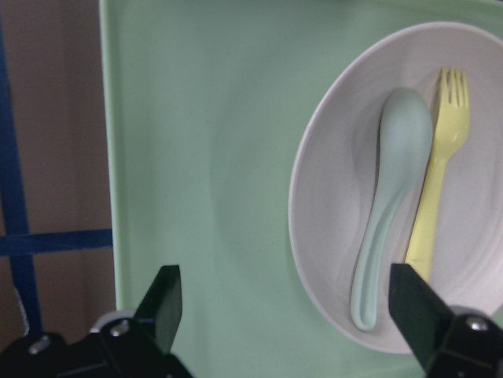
In order to align with the fork, should the arm translate left or right?
=> right
which direction should the robot hand go, and how much, to face the plate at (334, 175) straight on
=> right: 3.1 centimetres, up: 3.5 centimetres
The gripper should point straight at the spoon. How far must it move in each in-plane direction?
=> right: 7.0 centimetres, up: 5.7 centimetres
According to the camera on the gripper, do we move up or down to point at the fork?
=> up
